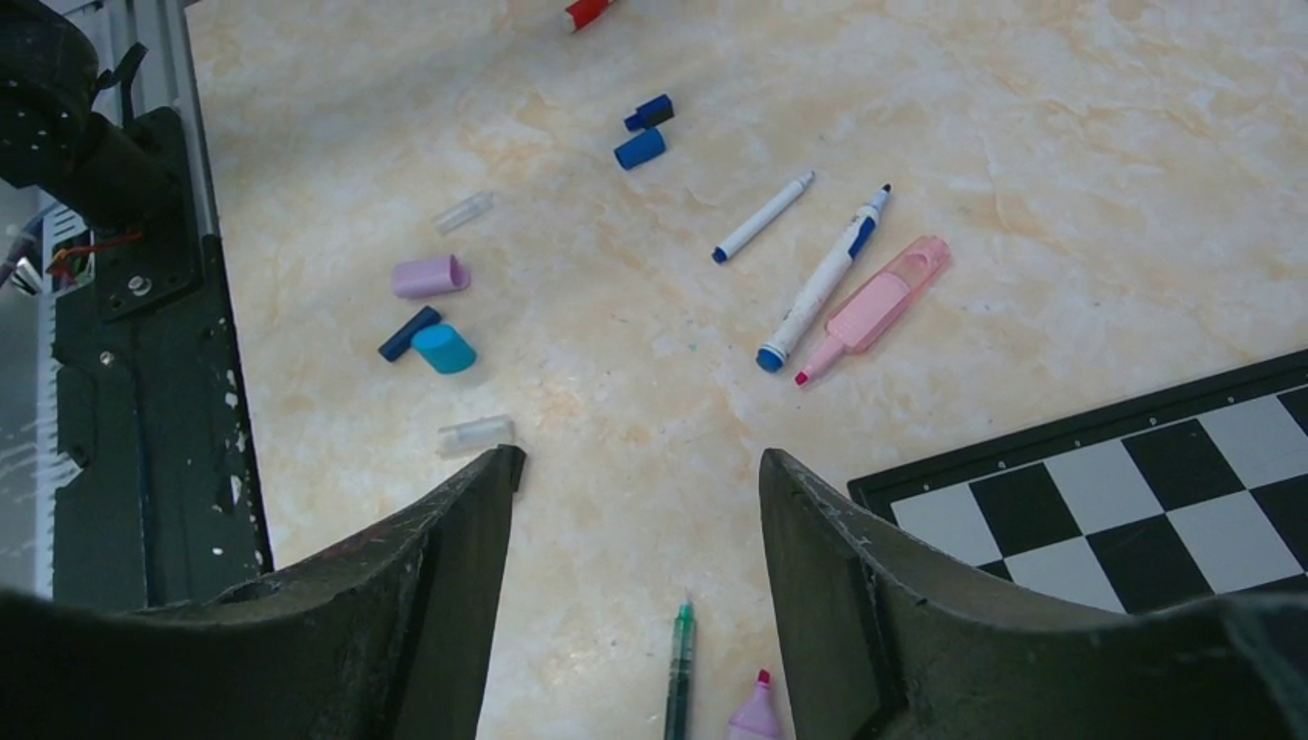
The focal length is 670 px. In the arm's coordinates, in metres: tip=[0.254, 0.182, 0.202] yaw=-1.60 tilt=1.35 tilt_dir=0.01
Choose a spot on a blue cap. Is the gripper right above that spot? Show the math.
Blue cap: pixel (443, 347)
Where the gripper would land: (696, 602)
Offset right in the picture: about -0.136 m
Offset up in the picture: about 0.133 m
Picture right, in the arm's axes = (cos(yaw), sin(yaw)) = (cos(-1.60), sin(-1.60)) = (-0.029, -1.000)
Picture up, in the arm's axes = (-sin(yaw), cos(yaw)) = (1.000, -0.029)
Move = offset right * picture right + offset up * picture up = -0.136 * (-0.029, -1.000) + 0.133 * (1.000, -0.029) = (0.137, 0.132) m
Target = tip + move = (0.254, 0.182) + (0.137, 0.132) = (0.391, 0.314) m
Length of the move = sqrt(0.137^2 + 0.132^2) = 0.190 m
Lined up (within 0.02 m)? 0.190 >= 0.02, so no
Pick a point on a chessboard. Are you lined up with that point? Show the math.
Chessboard: pixel (1128, 507)
Where the gripper would land: (696, 602)
Offset right in the picture: about 0.189 m
Offset up in the picture: about 0.031 m
Picture right, in the arm's axes = (cos(yaw), sin(yaw)) = (cos(-1.60), sin(-1.60)) = (-0.029, -1.000)
Picture up, in the arm's axes = (-sin(yaw), cos(yaw)) = (1.000, -0.029)
Move = offset right * picture right + offset up * picture up = 0.189 * (-0.029, -1.000) + 0.031 * (1.000, -0.029) = (0.026, -0.190) m
Target = tip + move = (0.254, 0.182) + (0.026, -0.190) = (0.280, -0.008) m
Length of the move = sqrt(0.026^2 + (-0.190)^2) = 0.192 m
Lined up (within 0.02 m)? 0.192 >= 0.02, so no
